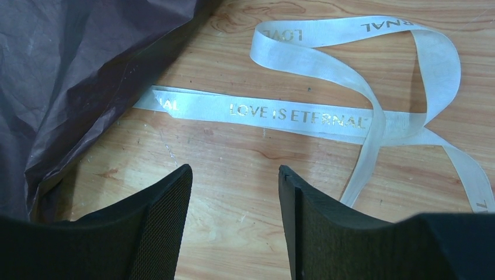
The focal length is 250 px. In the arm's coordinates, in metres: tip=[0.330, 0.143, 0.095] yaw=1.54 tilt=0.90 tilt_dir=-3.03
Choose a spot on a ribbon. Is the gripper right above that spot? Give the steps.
Ribbon: at (303, 114)
Spot straight below the gripper: (253, 162)
Offset right in the picture ≈ 0.044 m
Offset up in the picture ≈ 0.042 m
Picture right, in the arm's axes = (cos(yaw), sin(yaw)) = (cos(1.54), sin(1.54)) = (0.031, 1.000)
Picture up, in the arm's axes = (-sin(yaw), cos(yaw)) = (-1.000, 0.031)
Move = offset right * picture right + offset up * picture up = 0.044 * (0.031, 1.000) + 0.042 * (-1.000, 0.031) = (-0.041, 0.045) m
New position = tip + move = (0.330, 0.143) + (-0.041, 0.045) = (0.289, 0.188) m
Length of the move = sqrt((-0.041)^2 + 0.045^2) = 0.061 m
Lined up (within 0.02 m)? 0.061 >= 0.02, so no
